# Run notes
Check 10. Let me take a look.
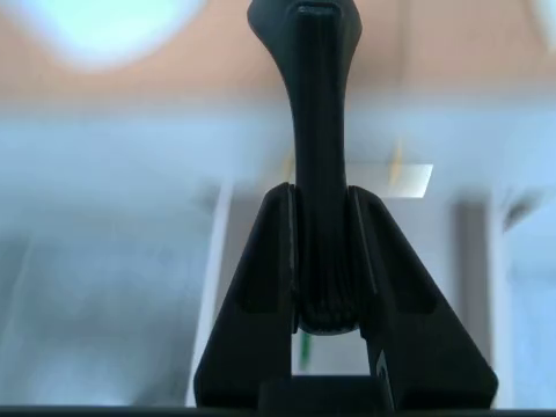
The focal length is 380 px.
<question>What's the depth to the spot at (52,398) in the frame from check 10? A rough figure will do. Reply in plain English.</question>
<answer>Roughly 106 centimetres from the viewpoint.</answer>
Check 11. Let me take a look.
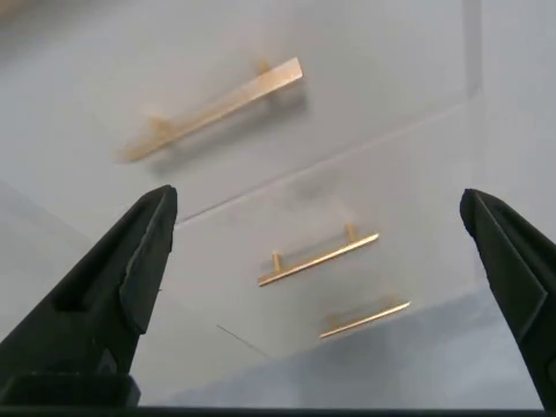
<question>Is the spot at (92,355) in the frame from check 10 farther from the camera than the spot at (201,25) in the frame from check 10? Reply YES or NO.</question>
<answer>YES</answer>
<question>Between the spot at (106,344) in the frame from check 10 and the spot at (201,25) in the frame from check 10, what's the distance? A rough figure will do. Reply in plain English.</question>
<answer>Just about 104 centimetres.</answer>
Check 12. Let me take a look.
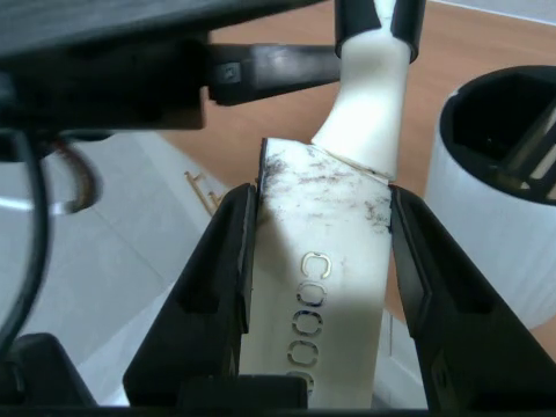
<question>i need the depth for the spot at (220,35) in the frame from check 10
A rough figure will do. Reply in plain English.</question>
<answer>Roughly 24 centimetres.</answer>
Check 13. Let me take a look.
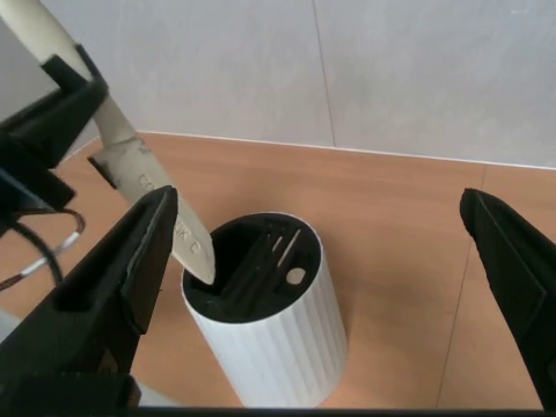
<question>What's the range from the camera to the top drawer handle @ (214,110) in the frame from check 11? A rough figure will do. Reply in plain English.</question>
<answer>31 centimetres from the camera.</answer>
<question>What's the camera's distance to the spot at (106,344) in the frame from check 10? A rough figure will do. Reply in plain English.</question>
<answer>Somewhere near 106 centimetres.</answer>
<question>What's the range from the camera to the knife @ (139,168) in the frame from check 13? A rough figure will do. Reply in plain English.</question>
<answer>Looks like 33 centimetres.</answer>
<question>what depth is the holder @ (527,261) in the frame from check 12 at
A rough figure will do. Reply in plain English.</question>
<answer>Estimated at 26 centimetres.</answer>
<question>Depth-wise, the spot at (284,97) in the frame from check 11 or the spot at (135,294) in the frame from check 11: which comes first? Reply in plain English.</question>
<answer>It's the spot at (135,294) in the frame from check 11.</answer>
